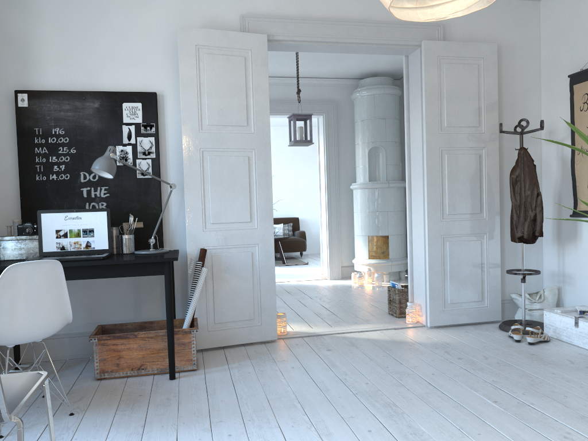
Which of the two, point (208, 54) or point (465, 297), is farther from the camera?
point (465, 297)

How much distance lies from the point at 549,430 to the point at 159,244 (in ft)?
8.88

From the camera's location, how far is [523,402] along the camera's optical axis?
2617 mm

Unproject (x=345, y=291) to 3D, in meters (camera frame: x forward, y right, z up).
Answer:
(6.15, 0.63, -0.75)

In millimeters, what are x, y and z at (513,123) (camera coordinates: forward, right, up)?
(4383, 1886, 918)

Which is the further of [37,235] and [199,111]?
[199,111]

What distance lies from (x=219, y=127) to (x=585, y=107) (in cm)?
280

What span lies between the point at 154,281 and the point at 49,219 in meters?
0.87

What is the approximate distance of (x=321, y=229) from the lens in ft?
24.5

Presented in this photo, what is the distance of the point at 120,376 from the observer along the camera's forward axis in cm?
320

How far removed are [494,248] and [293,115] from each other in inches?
95.1

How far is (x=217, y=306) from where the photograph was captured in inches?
148

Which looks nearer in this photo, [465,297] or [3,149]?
[3,149]

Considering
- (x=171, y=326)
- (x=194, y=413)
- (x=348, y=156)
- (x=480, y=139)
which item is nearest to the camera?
(x=194, y=413)

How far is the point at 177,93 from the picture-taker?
379 centimetres

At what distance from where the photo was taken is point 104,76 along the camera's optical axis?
12.1ft

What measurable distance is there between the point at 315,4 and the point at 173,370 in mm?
2908

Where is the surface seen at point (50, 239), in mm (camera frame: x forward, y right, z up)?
(3289, -1571, -64)

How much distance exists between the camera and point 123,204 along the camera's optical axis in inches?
145

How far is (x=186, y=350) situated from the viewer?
3.28 metres

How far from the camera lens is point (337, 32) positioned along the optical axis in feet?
13.1

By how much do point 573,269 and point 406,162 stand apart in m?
1.61

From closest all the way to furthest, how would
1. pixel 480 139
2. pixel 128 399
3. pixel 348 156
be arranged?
1. pixel 128 399
2. pixel 480 139
3. pixel 348 156
